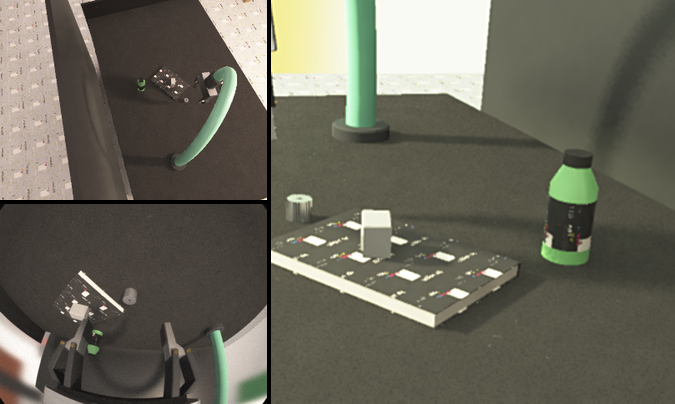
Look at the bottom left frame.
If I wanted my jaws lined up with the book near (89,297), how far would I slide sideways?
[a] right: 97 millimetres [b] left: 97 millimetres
[b] left: 97 millimetres
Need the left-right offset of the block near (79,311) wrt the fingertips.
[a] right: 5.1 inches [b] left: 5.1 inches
[b] left: 5.1 inches
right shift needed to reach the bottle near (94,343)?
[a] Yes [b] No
[b] No
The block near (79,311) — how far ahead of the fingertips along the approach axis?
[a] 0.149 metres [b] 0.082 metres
[b] 0.082 metres
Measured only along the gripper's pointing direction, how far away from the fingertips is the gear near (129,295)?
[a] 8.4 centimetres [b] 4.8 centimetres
[a] 8.4 centimetres
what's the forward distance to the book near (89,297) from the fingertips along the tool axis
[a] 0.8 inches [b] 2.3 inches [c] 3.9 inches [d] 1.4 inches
[c] 3.9 inches
